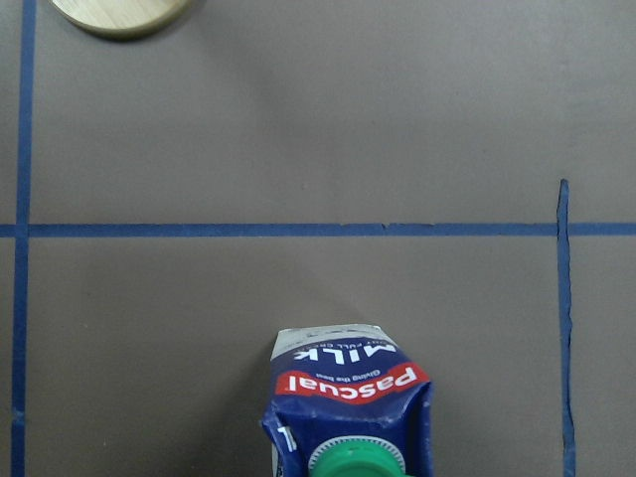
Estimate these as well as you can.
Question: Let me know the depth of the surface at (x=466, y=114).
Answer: 35.1 cm

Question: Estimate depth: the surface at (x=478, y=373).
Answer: 34.1 cm

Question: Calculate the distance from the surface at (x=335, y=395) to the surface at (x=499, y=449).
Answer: 23.9 cm

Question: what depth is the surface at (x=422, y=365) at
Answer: 34.2 cm

